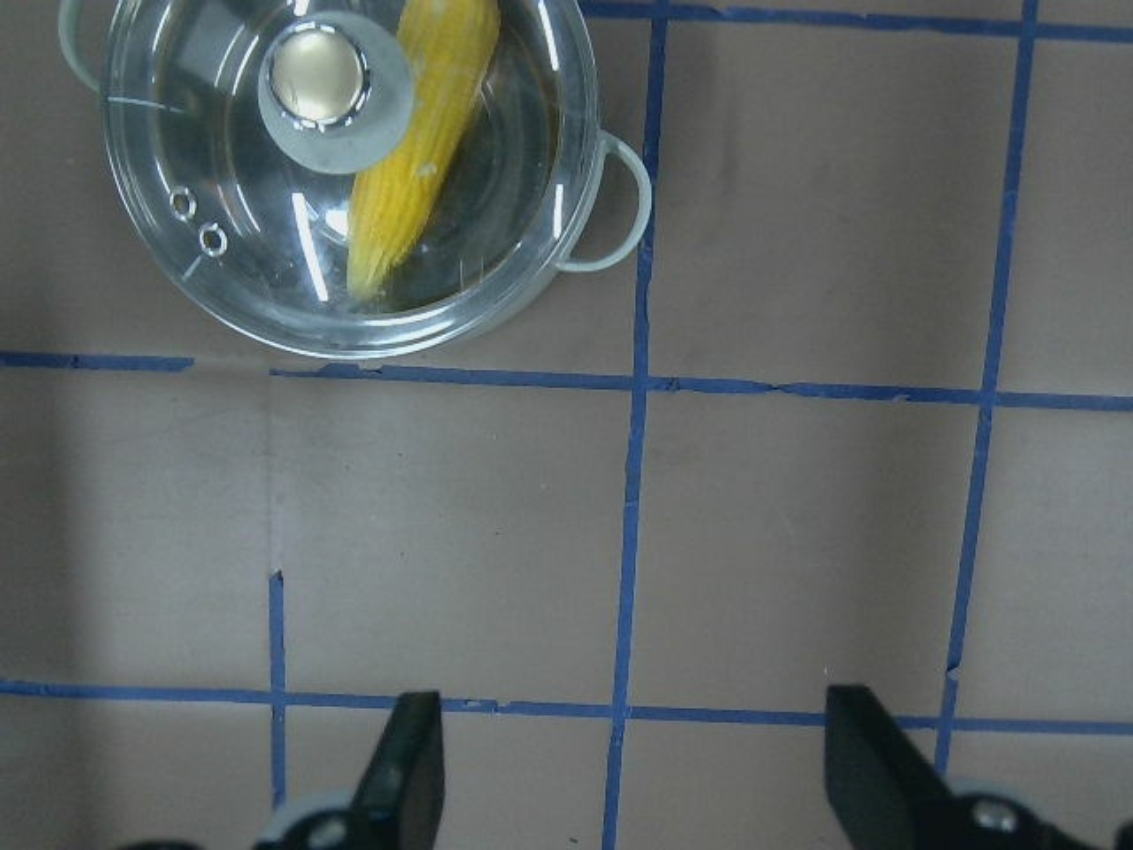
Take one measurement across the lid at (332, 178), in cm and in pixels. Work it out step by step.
Actual size ≈ 23.2 cm
Opposite edges: (115, 178), (590, 178)
Size in the image = 590 - 115 = 475 px
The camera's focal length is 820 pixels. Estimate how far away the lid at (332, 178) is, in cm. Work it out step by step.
Distance from the camera = focal length × actual size / size in the image = 820 × 23.2 / 475 = 40.1 cm
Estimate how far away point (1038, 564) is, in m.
0.572
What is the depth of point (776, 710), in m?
0.588
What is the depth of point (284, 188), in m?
0.479
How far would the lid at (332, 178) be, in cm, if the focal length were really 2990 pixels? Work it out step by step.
Distance from the camera = focal length × actual size / size in the image = 2990 × 23.2 / 475 = 146.0 cm
